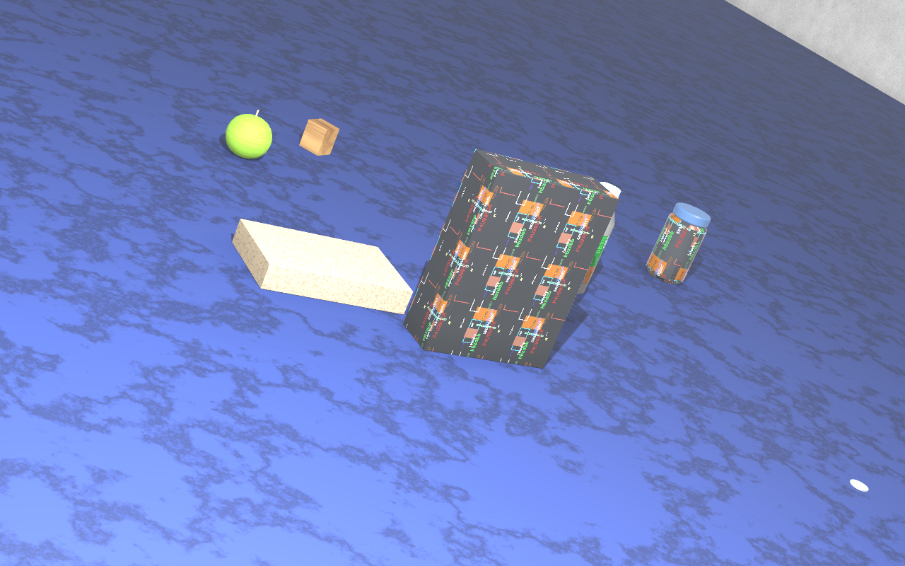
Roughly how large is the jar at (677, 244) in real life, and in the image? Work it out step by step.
Real span ≈ 11.7 cm
Endpoints: (661, 279), (695, 207)
Span in pixels = √((695 − 661)² + (279 − 207)²) = 80 px
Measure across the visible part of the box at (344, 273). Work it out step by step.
Real span ≈ 19.4 cm
Endpoints: (238, 251), (408, 286)
Span in pixels = √((408 − 238)² + (286 − 251)²) = 174 px
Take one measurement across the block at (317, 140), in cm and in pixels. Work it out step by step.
Real span ≈ 4.8 cm
Endpoints: (313, 153), (325, 121)
Span in pixels = √((325 − 313)² + (153 − 121)²) = 34 px
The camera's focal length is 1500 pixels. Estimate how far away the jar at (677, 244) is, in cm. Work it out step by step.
Depth = focal length × real span / span in pixels = 1500 × 11.7 / 80 = 219.4 cm
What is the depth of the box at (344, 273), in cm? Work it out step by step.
Depth = focal length × real span / span in pixels = 1500 × 19.4 / 174 = 167.2 cm
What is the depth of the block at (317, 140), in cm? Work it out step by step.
Depth = focal length × real span / span in pixels = 1500 × 4.8 / 34 = 211.8 cm
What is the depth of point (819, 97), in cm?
476.5
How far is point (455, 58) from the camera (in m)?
3.119
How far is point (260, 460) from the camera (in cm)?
126.5
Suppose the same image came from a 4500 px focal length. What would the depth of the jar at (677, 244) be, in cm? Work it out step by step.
Depth = focal length × real span / span in pixels = 4500 × 11.7 / 80 = 658.1 cm
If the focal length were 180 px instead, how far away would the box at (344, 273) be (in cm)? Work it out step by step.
Depth = focal length × real span / span in pixels = 180 × 19.4 / 174 = 20.1 cm
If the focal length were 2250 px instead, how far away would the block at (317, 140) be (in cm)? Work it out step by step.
Depth = focal length × real span / span in pixels = 2250 × 4.8 / 34 = 317.6 cm
